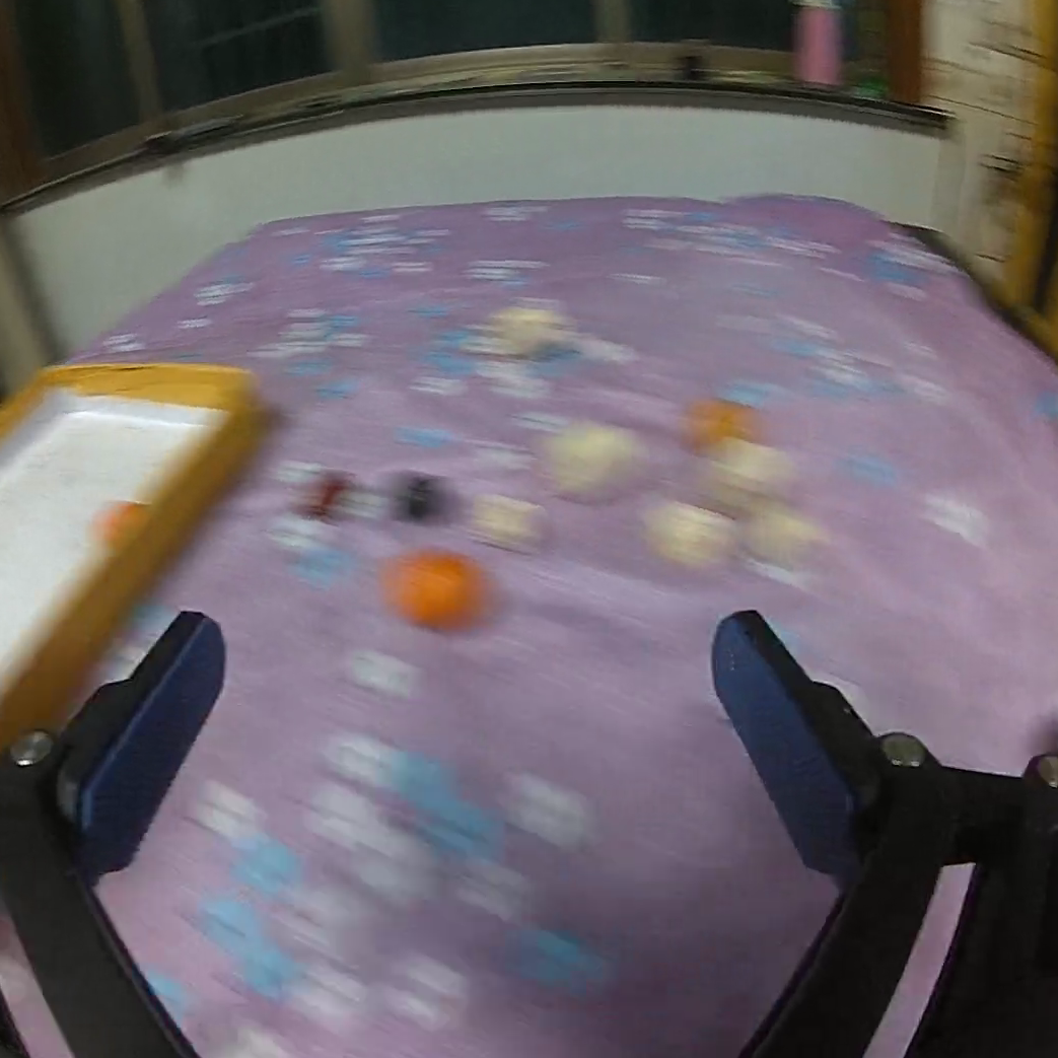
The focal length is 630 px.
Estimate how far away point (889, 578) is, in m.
0.221
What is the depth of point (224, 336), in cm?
50.7
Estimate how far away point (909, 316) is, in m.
0.392
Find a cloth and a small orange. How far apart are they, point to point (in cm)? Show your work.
Cloth: pixel (498, 856), depth ≈ 16.5 cm
Small orange: pixel (435, 590), depth ≈ 22.8 cm
Offset in the image plane ≈ 7.8 cm
Depth offset = 22.8 − 16.5 = 6.3 cm
Straight-line distance = √(offset in the image plane² + depth offset²) = √(7.8² + 6.3²) = 10.0 cm
